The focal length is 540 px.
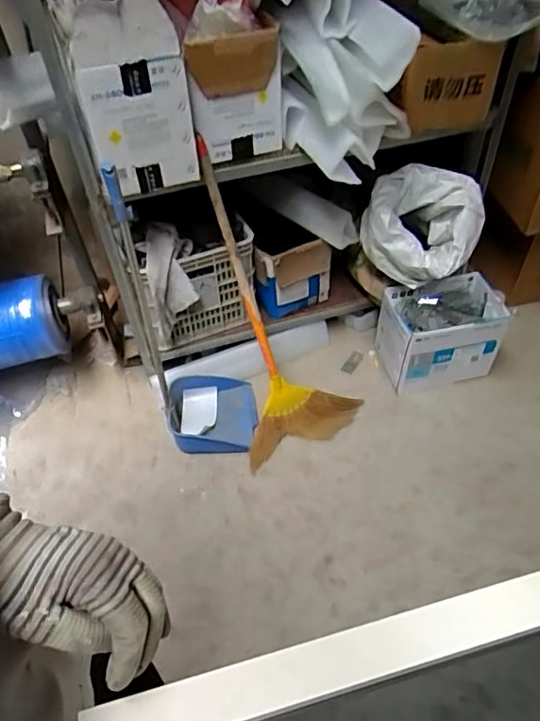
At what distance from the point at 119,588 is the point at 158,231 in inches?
49.45

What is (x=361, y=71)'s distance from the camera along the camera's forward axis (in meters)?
1.230

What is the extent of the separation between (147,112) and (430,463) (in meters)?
1.123

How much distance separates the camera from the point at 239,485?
1.523 meters

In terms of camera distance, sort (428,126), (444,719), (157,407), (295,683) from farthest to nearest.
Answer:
(157,407), (428,126), (444,719), (295,683)

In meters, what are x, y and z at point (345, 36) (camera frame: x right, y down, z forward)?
(0.172, -0.720, 1.288)

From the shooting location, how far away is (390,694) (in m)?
1.114

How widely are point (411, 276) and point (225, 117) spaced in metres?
0.673

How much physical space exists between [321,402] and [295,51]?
89.6 cm

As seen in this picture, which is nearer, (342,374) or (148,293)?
(148,293)

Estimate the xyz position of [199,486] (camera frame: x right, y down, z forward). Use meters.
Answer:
(-0.196, 0.354, 1.481)

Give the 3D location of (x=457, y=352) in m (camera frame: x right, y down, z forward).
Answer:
(0.581, -0.018, 1.673)

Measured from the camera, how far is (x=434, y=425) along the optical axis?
1.618 meters

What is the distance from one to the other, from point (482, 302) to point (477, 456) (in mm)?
503

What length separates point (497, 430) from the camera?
5.216 feet

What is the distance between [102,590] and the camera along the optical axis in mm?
300

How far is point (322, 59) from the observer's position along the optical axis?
1.232m

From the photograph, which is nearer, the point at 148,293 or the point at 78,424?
the point at 148,293

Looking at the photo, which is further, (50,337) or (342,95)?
(50,337)

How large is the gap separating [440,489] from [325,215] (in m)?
0.850

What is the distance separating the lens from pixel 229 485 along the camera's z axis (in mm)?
1470

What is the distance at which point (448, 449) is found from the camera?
154.7 centimetres

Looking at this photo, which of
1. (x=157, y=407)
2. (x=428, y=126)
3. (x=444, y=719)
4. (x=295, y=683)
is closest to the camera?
(x=295, y=683)
